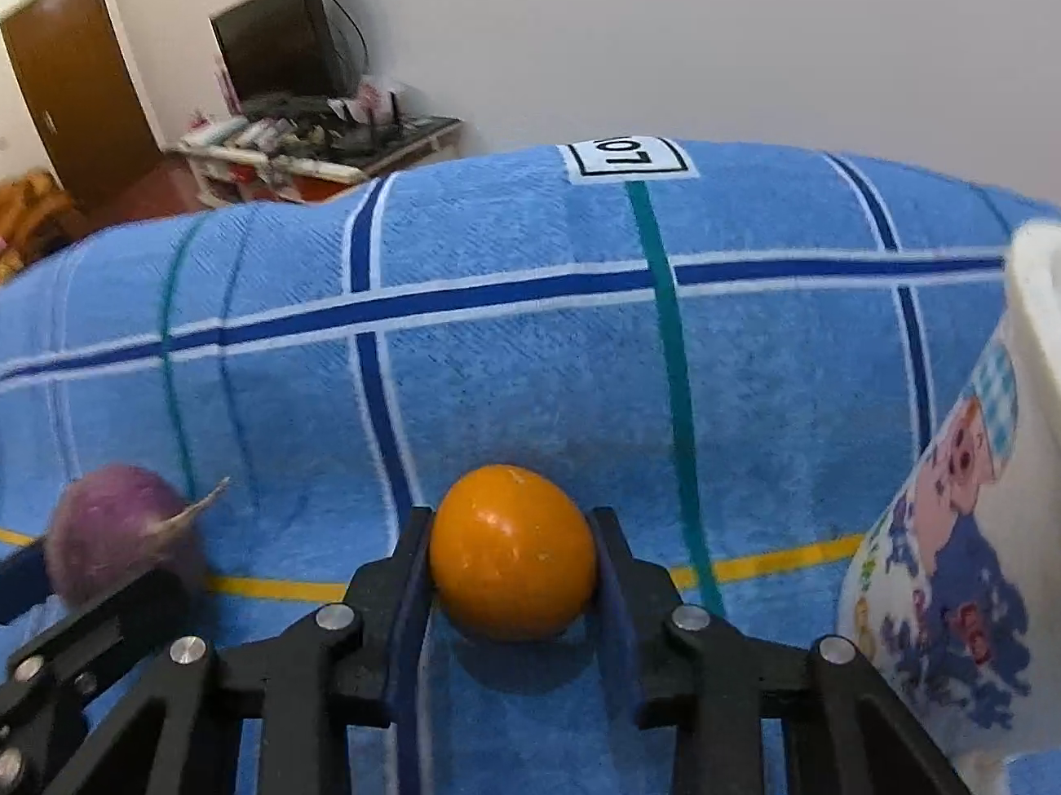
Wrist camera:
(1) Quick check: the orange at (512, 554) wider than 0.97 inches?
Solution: Yep
